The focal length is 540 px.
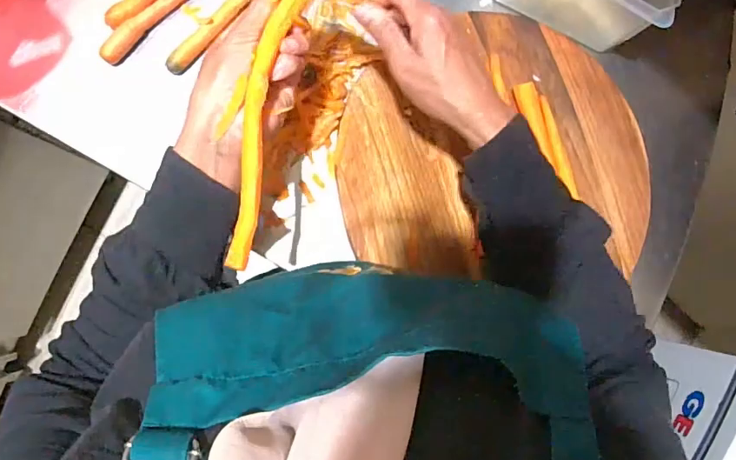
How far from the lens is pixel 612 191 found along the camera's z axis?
48.5 cm

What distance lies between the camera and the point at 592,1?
1.450 ft

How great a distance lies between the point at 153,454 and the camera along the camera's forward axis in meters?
0.18

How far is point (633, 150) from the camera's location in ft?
1.60

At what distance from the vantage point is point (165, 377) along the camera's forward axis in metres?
0.23

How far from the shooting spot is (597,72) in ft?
1.62

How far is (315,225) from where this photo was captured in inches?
18.09

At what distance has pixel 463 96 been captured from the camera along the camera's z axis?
340 mm
